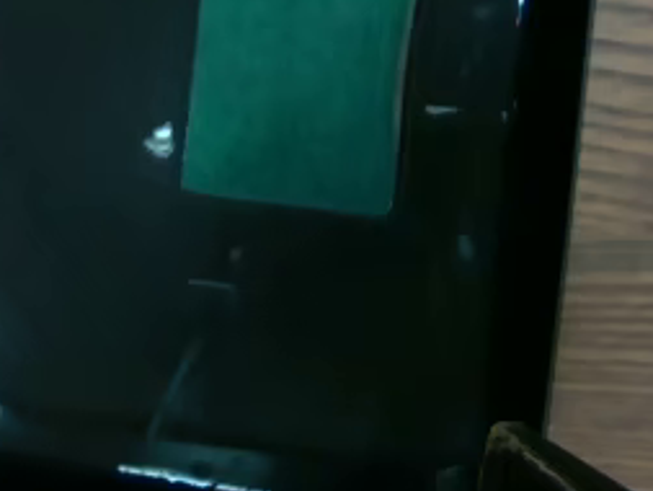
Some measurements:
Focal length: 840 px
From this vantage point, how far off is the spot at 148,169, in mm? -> About 249 mm
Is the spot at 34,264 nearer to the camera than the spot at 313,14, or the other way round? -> The spot at 313,14
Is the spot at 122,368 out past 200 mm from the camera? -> Yes
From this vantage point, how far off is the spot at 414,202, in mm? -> About 249 mm
